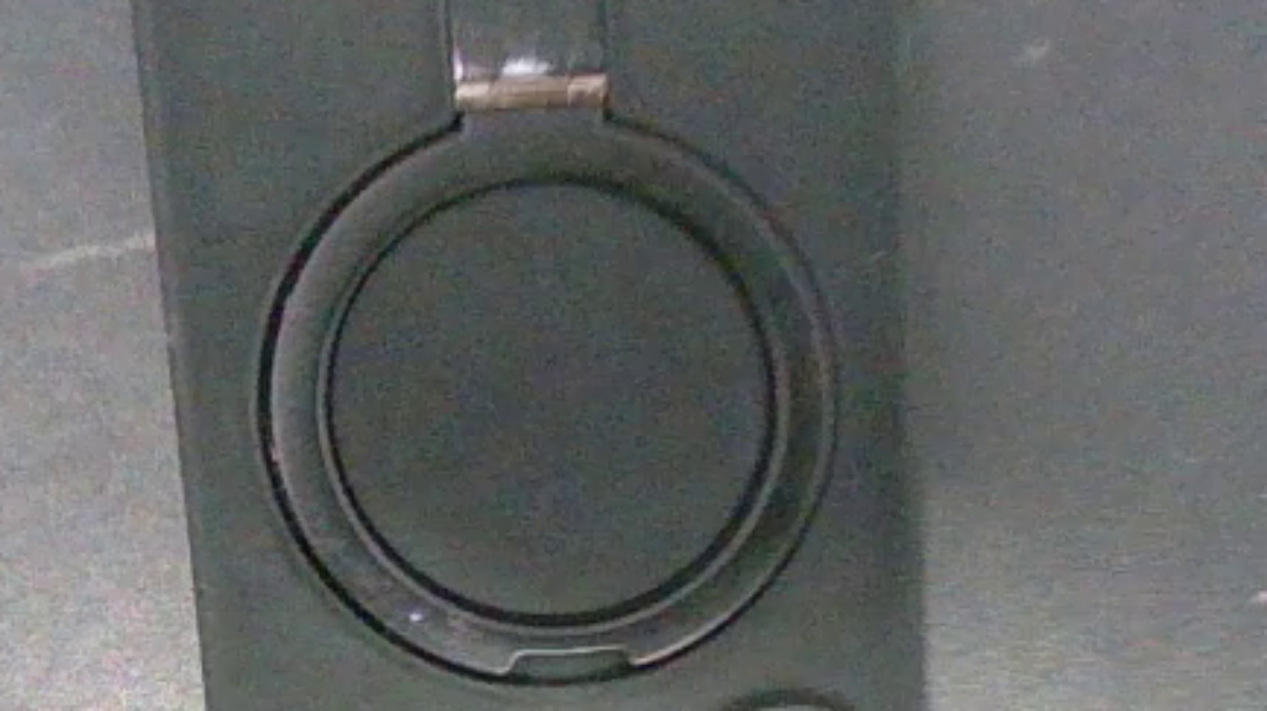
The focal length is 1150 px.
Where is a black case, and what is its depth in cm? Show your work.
Position in the image: (516, 24)
Endpoints: (178, 424), (901, 405)
Apparent span = sqrt((901 - 178)^2 + (424 - 405)^2) = 723 px
Real span ≈ 7.3 cm
Distance = focal length * real span / apparent span = 1150 * 7.3 / 723 = 11.6 cm
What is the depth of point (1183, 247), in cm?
12.7
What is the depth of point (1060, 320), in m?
0.128
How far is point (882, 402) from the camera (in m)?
0.116
